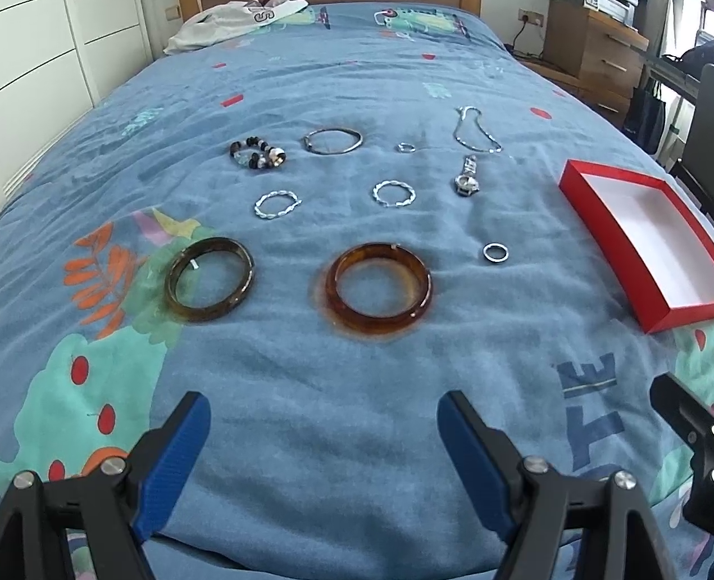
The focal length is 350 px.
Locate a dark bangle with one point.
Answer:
(209, 279)

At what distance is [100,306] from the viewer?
0.235 metres

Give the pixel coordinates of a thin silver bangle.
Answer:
(332, 140)

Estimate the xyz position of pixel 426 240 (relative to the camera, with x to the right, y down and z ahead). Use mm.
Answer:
(57, -40, 275)

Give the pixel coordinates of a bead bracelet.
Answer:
[258,152]

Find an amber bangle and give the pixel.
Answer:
(378,287)

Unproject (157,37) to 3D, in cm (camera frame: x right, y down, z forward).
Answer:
(-110.3, -149.0, 134.0)

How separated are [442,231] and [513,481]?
0.776 feet

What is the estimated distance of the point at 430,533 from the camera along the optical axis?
14.8cm

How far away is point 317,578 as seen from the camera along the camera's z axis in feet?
0.438

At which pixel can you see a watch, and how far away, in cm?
[467,177], 33.0 cm

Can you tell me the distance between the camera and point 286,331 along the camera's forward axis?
22.3 centimetres

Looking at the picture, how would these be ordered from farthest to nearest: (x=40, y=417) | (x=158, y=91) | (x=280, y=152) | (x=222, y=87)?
(x=158, y=91) → (x=222, y=87) → (x=280, y=152) → (x=40, y=417)

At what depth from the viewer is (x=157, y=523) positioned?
5.8 centimetres

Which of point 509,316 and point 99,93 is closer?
point 509,316

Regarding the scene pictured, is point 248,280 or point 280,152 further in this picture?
point 280,152

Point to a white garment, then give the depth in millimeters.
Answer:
(228, 21), 1025 millimeters

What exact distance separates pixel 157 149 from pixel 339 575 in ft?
1.643

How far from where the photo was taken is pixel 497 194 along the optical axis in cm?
31.5

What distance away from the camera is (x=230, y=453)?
0.168 metres

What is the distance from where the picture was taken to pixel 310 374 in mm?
204

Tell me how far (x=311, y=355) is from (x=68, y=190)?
1.519ft

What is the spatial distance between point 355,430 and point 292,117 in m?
0.403
